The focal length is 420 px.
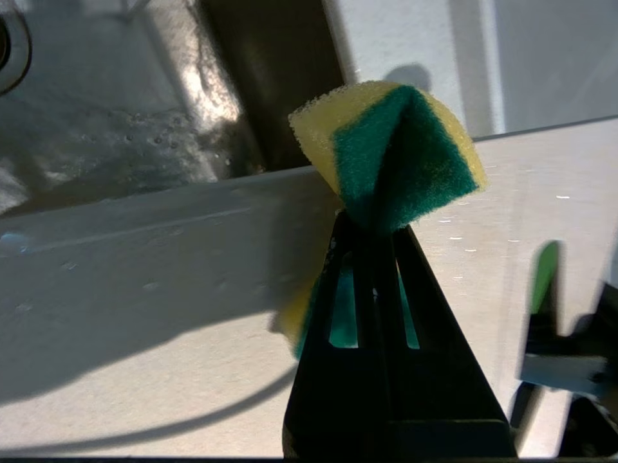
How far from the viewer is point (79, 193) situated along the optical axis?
1.607 ft

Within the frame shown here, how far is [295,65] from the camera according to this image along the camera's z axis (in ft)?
1.589

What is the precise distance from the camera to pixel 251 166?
589 millimetres

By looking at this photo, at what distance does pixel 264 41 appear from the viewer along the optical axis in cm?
49.9

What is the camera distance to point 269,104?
54.3 centimetres
